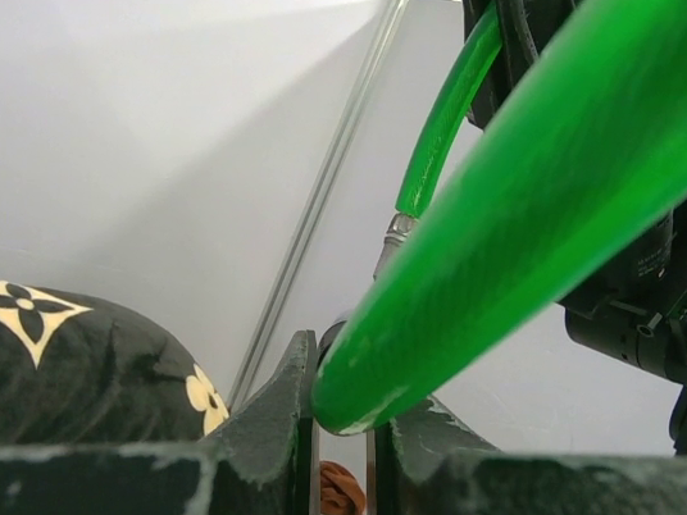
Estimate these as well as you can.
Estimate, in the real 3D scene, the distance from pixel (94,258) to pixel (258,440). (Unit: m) 0.806 m.
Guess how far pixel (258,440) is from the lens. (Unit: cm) 7.8 cm.
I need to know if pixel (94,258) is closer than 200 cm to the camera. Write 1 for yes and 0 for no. 1
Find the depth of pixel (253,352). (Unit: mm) 1145 mm.
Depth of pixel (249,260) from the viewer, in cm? 106.1 cm.
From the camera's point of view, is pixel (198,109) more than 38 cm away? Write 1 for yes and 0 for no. 1
